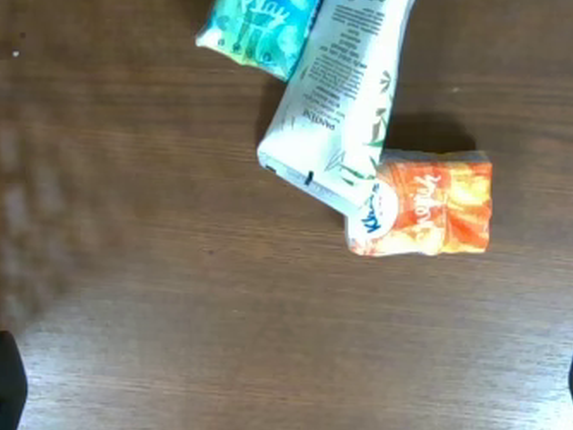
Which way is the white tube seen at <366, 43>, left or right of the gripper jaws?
Easy: right.
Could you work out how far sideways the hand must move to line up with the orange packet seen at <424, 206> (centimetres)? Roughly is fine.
My estimate is 6 cm right.
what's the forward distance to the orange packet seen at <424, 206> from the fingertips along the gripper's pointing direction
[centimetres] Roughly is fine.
18 cm or so.
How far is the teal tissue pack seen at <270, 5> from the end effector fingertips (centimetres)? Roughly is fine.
Looks like 21 cm.
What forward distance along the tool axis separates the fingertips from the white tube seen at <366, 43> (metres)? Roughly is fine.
0.18 m more.
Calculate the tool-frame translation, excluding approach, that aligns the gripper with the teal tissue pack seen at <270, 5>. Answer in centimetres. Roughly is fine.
It's 2 cm left and 2 cm up.
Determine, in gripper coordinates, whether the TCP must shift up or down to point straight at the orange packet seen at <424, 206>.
It's down in the gripper's frame.
